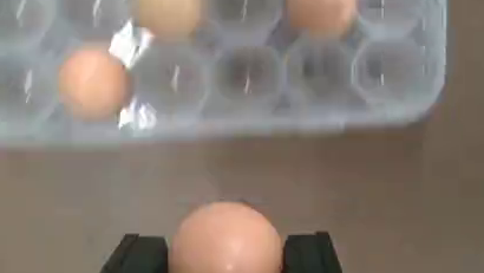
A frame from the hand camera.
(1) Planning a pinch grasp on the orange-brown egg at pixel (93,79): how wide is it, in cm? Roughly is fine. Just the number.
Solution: 4
